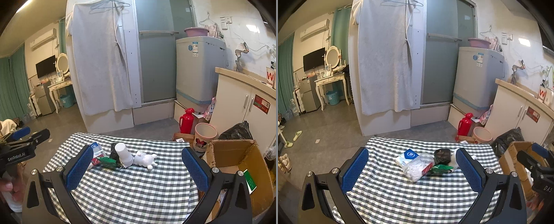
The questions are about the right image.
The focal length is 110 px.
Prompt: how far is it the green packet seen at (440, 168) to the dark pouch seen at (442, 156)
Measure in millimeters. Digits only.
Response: 53

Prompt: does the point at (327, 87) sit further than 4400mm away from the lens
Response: No

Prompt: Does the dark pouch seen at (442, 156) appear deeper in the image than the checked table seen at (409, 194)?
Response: Yes

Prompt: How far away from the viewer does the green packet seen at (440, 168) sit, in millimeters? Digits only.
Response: 271

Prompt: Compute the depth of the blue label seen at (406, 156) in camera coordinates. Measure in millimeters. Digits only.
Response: 353

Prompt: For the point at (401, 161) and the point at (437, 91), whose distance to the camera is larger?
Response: point at (437, 91)

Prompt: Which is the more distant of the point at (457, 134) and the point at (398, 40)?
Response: point at (457, 134)

